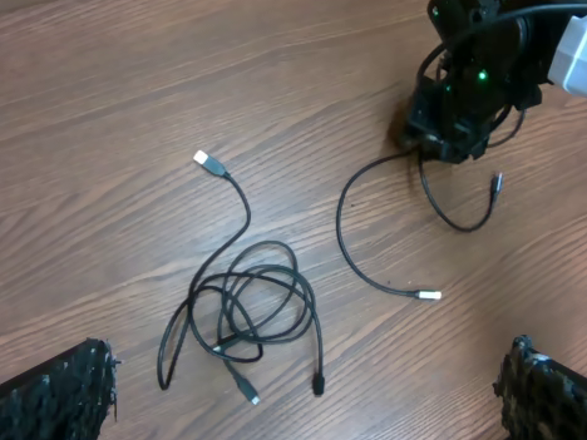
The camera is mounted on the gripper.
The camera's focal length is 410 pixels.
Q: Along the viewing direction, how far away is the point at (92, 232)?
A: 482 millimeters
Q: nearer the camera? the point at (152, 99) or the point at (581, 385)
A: the point at (581, 385)
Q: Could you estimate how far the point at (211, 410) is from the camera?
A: 460 millimeters
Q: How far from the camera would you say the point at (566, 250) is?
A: 563 millimeters
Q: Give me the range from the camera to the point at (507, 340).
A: 524 millimeters
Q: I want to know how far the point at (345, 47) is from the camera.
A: 580 millimeters
